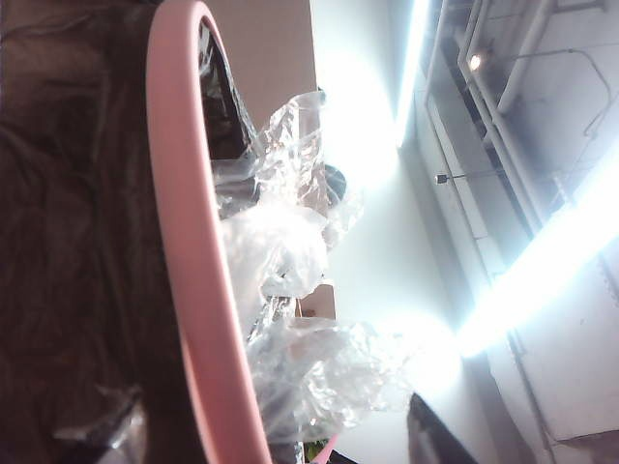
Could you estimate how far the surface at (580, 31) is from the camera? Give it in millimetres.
Approx. 3267 mm.
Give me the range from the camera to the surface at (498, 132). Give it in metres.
Approx. 4.465 m.
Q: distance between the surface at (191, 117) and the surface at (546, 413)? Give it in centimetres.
Approx. 428.6 cm.
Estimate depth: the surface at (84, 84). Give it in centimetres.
Approx. 12.7 cm.
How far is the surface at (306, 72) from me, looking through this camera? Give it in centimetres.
Approx. 61.6 cm.
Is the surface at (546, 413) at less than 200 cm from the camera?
Nope.
